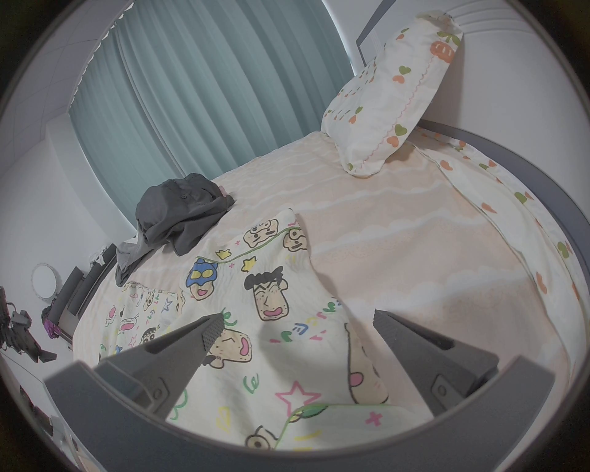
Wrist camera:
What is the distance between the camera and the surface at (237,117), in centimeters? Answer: 100.4 centimeters
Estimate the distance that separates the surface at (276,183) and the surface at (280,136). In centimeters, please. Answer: 97.8 centimeters
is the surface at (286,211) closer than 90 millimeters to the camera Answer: no
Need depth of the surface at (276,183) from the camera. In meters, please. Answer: 0.371 meters
